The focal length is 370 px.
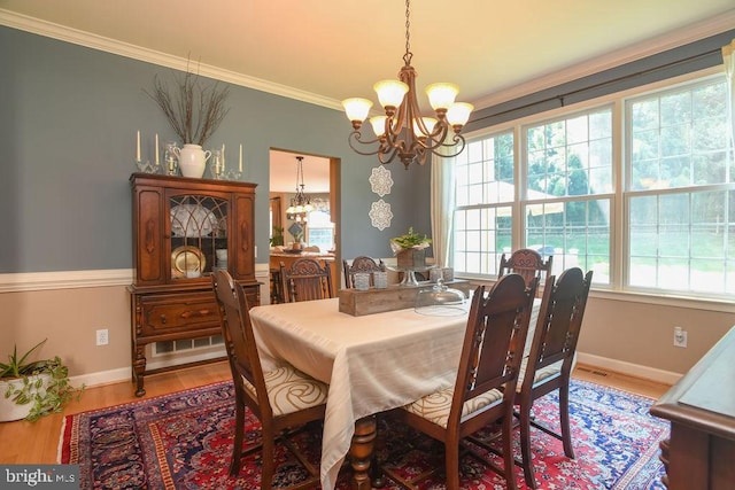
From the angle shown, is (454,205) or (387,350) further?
(454,205)

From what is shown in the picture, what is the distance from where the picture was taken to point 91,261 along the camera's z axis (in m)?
2.86

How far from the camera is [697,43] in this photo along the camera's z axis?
279 centimetres

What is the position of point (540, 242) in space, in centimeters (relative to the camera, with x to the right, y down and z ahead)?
(178, -2, 381)

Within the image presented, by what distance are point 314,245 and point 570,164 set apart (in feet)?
27.9

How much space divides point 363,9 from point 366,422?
8.26 ft

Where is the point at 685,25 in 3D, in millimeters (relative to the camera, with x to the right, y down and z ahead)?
(2351, -1624, 2734)

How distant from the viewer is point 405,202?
4.86 meters

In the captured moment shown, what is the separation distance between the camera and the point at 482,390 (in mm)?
1402

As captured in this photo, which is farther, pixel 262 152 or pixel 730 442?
pixel 262 152

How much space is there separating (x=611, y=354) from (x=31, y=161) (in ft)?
15.9

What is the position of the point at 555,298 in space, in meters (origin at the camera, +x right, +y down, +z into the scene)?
(0.81, 0.23, 1.60)

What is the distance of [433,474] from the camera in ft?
5.25

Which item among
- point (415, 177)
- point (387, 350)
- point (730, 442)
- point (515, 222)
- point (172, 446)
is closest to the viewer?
point (730, 442)

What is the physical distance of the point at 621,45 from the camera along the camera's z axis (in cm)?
303

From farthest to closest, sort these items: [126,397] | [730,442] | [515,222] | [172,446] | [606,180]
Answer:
1. [515,222]
2. [606,180]
3. [126,397]
4. [172,446]
5. [730,442]

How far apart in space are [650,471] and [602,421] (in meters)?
0.48

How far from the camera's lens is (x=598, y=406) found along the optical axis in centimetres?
246

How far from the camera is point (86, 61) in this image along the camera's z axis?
9.33 feet

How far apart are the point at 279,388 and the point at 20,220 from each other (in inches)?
96.0

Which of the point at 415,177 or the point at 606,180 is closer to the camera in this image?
the point at 606,180

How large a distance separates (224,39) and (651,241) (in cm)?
382

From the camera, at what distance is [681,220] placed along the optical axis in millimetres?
2918
